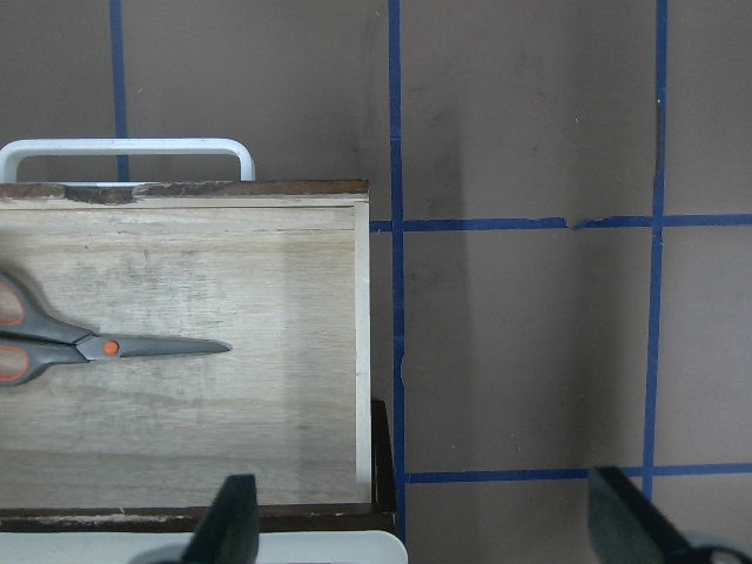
Relative to my gripper, is the scissors seen at 38,341 on the left or the right?
Answer: Left
Is the scissors seen at 38,341 beyond where the jaws end up after a 10 cm advance along their pointing direction? Yes or no?
Answer: Yes
